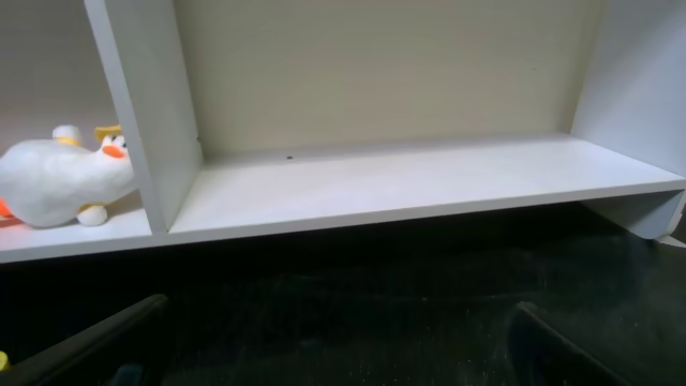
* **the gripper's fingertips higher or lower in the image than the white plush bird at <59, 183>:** lower
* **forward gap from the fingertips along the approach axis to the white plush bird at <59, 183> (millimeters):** 178
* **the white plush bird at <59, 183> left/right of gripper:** left
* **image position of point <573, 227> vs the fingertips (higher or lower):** higher
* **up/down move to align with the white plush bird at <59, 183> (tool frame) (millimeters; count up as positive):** -52
